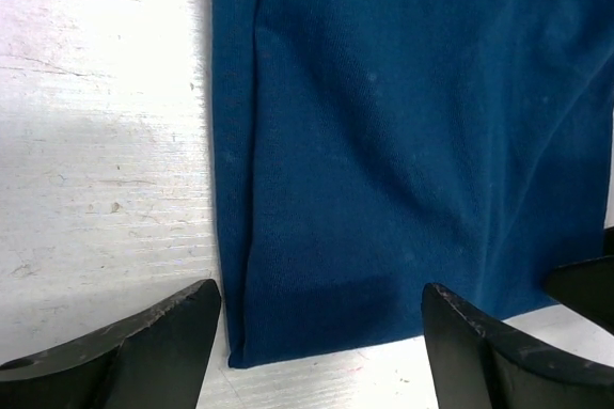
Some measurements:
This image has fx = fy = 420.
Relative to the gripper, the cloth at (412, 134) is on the right.
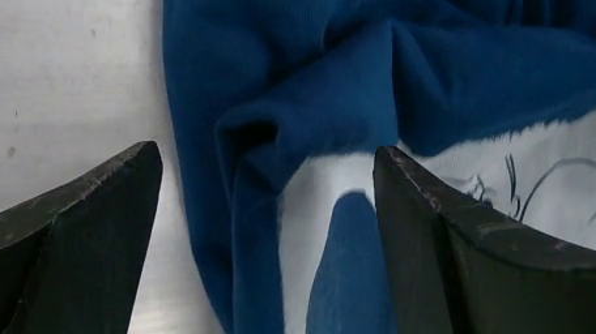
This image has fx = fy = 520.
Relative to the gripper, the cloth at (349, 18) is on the right.
